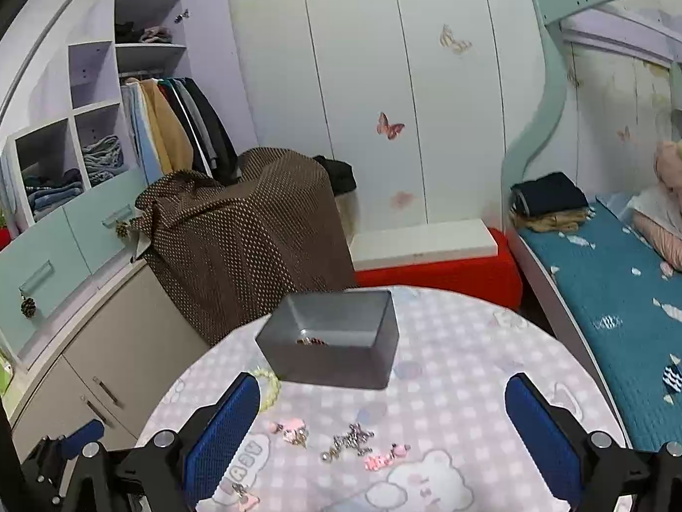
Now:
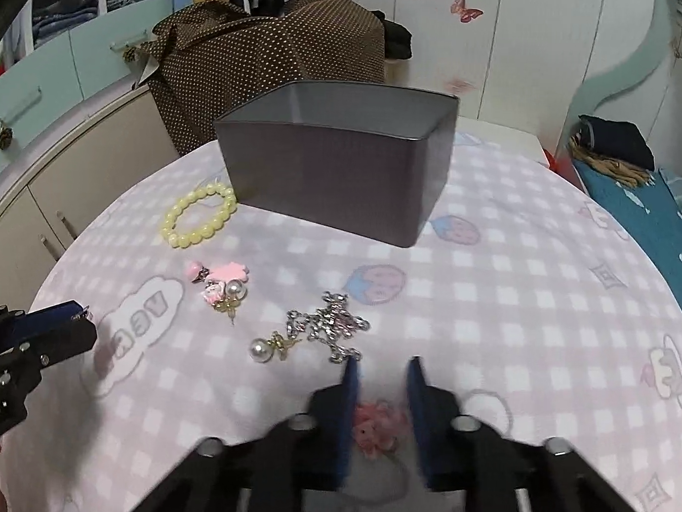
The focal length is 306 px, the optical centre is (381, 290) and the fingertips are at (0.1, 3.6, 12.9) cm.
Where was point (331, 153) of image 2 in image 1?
[331, 357]
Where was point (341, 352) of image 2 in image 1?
[362, 450]
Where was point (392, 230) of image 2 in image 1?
[373, 383]
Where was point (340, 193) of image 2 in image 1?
[341, 372]
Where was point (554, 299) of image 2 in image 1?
[469, 392]
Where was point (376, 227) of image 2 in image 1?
[364, 383]
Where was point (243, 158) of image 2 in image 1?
[279, 358]
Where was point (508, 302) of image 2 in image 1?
[441, 403]
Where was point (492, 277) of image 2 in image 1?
[430, 392]
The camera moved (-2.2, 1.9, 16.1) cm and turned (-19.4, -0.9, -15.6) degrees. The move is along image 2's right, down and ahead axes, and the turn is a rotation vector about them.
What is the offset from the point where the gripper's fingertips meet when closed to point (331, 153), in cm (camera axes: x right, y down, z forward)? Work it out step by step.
In image 1: (331, 357)
Lens distortion: too large to triangulate
Depth ~ 14.5 cm
Right of the camera ~ -2.6 cm
Down from the camera ~ -7.0 cm
From the fingertips = (right, down, depth) - fingertips = (-2.6, -7.0, 14.5) - (0.1, 3.6, 12.9) = (-2.7, -10.6, 1.6) cm
Between the fingers? no
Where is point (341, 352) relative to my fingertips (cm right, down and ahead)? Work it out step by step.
In image 1: (362, 450)
Lens distortion: too large to triangulate
Depth ~ 13.5 cm
Right of the camera = (x - centre x) * depth / focal length = (341 - 381) * 13.5 / 306 = -1.8 cm
Down from the camera = (y - centre y) * depth / focal length = (352 - 290) * 13.5 / 306 = 2.7 cm
From the fingertips = (right, down, depth) - fingertips = (-1.8, 2.7, 13.5) - (0.1, 3.6, 12.9) = (-1.9, -0.9, 0.6) cm
Between the fingers? maybe
